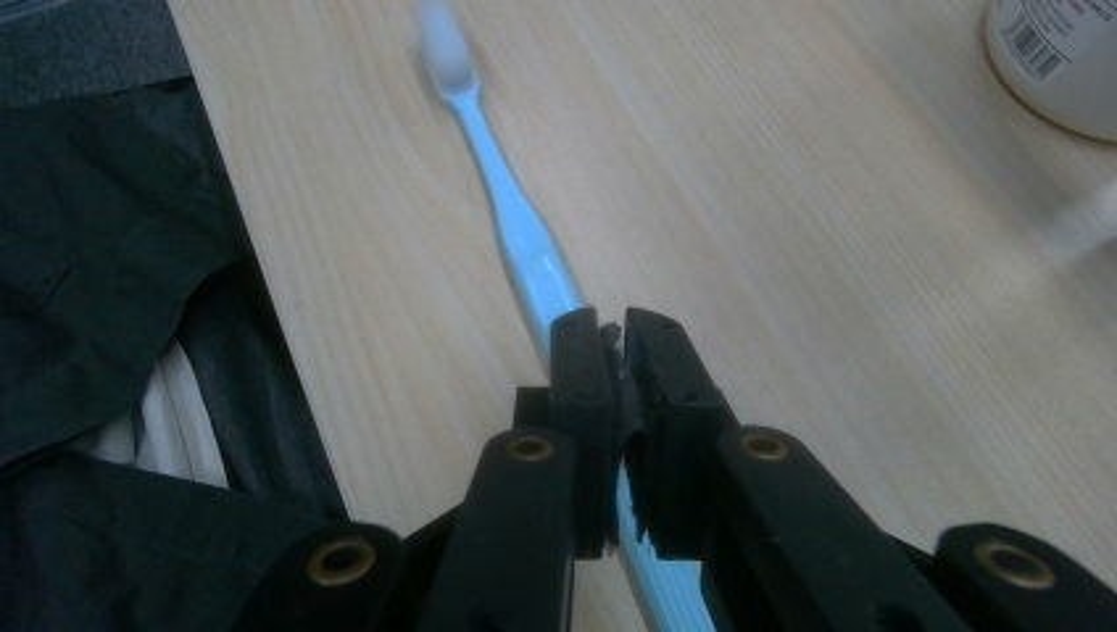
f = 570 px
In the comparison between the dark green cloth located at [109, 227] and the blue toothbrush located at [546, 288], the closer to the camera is the blue toothbrush.
